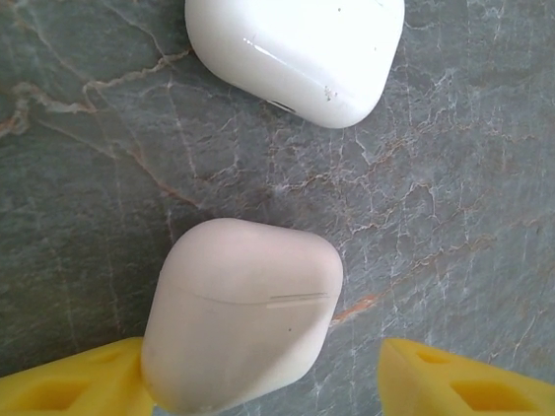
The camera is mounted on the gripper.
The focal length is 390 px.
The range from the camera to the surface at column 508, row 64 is 19.3 cm.
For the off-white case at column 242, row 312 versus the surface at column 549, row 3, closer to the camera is the off-white case at column 242, row 312.
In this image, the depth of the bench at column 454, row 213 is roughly 18.7 cm.
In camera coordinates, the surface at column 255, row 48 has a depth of 8.1 cm.
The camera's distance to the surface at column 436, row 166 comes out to 16.8 cm.
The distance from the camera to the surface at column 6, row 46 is 6.8 cm.
